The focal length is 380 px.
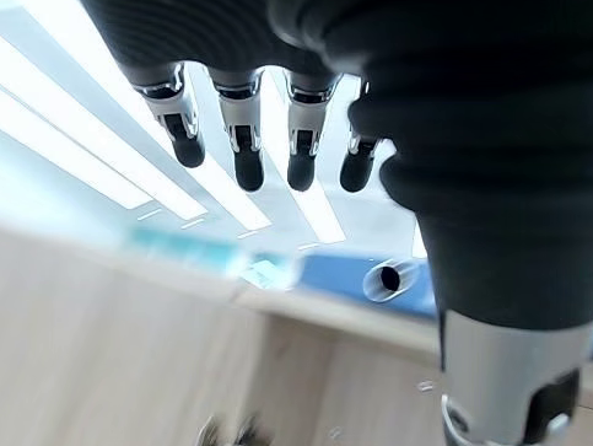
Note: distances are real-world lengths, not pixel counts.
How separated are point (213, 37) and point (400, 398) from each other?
47.5cm

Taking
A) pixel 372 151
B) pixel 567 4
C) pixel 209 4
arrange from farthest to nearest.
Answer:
pixel 372 151 → pixel 209 4 → pixel 567 4

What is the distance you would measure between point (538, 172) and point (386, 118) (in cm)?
2.2

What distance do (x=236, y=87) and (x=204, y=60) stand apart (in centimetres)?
4.8

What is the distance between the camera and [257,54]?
85 millimetres

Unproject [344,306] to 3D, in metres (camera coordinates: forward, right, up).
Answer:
(0.300, 0.038, -0.065)

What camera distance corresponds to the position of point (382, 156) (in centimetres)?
20.7

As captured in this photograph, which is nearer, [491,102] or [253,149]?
[491,102]

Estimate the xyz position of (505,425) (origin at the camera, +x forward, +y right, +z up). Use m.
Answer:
(0.076, 0.041, -0.040)

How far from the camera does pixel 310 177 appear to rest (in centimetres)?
19.2

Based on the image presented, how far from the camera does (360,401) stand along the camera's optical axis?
452mm

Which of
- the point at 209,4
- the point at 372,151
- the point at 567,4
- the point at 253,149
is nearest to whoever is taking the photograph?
the point at 567,4

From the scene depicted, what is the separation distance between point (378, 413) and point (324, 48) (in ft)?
1.559

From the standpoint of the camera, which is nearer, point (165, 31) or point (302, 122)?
point (165, 31)

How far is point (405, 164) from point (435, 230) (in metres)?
0.012

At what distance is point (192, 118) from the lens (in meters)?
0.148

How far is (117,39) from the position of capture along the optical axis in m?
0.077

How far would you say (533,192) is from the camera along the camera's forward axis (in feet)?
0.180

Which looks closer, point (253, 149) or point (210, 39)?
point (210, 39)

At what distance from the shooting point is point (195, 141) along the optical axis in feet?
0.528

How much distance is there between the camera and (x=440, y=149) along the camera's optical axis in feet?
0.193

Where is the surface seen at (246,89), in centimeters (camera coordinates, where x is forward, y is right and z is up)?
(13.8, -1.7, 4.5)

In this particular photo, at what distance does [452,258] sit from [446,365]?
0.089 feet
